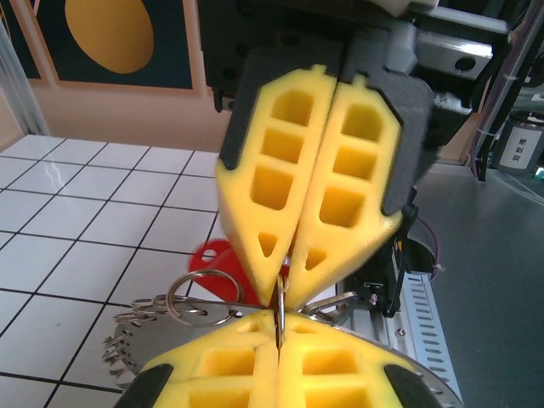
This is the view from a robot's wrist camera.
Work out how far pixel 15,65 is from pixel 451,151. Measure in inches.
About 38.1 in

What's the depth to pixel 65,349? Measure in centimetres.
About 38.5 cm

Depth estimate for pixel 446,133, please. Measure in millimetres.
About 129 mm

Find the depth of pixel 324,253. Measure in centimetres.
About 8.7 cm

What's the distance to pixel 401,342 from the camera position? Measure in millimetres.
About 405 mm

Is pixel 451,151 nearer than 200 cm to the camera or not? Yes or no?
Yes

